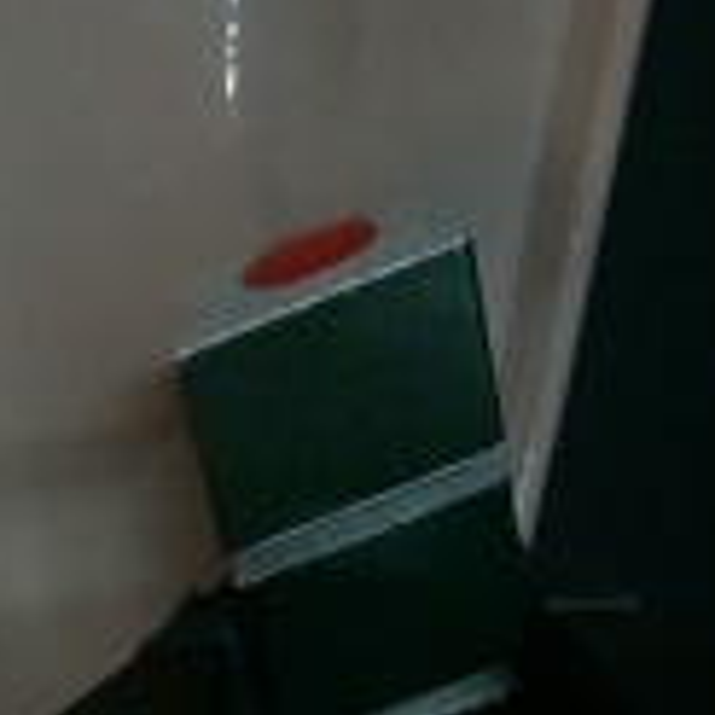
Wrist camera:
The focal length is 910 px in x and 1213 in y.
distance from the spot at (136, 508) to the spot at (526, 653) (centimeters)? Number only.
9.3

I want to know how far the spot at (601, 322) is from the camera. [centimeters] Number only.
20.6

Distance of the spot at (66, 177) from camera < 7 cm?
Nope

